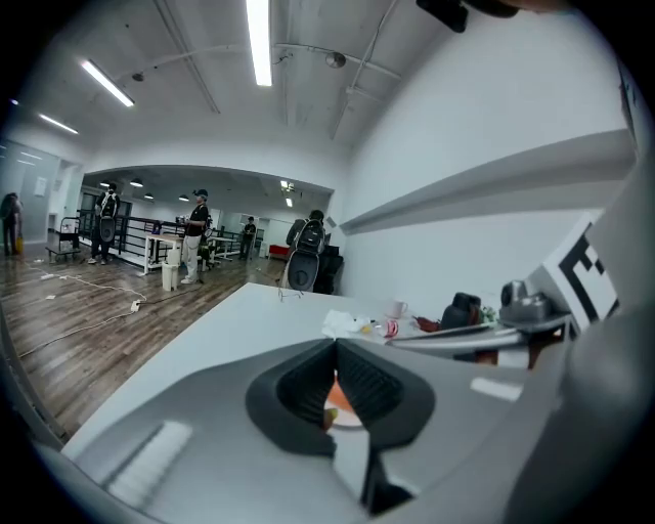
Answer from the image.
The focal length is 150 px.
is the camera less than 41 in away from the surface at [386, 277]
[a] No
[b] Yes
[a]
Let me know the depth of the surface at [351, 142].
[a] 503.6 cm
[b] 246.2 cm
[b]
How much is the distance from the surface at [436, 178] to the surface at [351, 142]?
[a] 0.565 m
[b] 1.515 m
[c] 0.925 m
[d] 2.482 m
[d]
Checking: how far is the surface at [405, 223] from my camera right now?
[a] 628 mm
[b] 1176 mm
[b]
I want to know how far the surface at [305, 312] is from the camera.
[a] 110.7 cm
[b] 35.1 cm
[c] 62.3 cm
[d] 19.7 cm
[c]
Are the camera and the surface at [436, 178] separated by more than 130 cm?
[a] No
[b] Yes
[a]
